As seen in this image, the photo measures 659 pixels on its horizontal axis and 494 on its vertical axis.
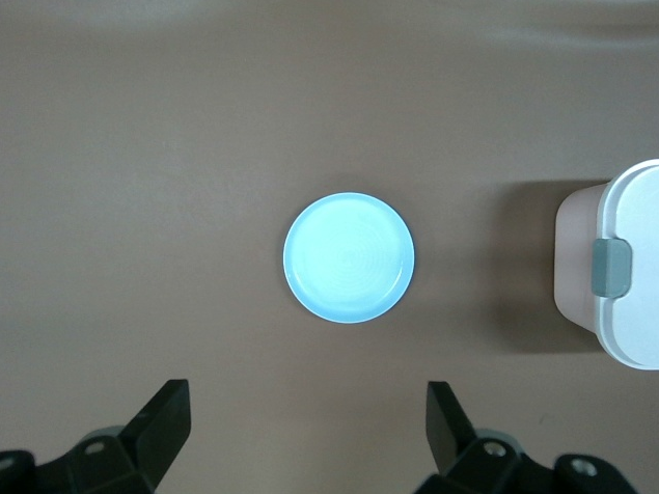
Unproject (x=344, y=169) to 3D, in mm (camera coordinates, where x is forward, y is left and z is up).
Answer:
(582, -21, 111)

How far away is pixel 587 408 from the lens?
60.8 centimetres

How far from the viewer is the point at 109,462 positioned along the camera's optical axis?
0.098 m

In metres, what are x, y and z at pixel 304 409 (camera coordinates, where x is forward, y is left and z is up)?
(0.603, 0.038, -0.245)

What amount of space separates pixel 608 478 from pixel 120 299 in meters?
0.621

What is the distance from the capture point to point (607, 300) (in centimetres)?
44.3

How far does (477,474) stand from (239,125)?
0.558 meters

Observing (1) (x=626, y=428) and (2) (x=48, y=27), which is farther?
(1) (x=626, y=428)

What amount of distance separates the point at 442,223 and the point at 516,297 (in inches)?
6.22

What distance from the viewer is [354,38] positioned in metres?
0.570

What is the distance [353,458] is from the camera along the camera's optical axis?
0.609 m

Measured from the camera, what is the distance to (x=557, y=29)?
574 millimetres

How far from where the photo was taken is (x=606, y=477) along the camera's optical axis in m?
0.092

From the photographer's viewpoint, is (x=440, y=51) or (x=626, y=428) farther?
(x=626, y=428)

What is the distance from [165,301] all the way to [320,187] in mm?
282

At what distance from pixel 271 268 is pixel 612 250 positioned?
0.425 meters

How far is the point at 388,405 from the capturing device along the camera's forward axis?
60.4cm

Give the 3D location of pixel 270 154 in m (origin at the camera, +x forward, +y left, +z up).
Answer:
(0.579, 0.085, 0.133)

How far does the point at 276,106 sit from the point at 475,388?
51.2cm

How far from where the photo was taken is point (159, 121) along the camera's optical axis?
0.574 m
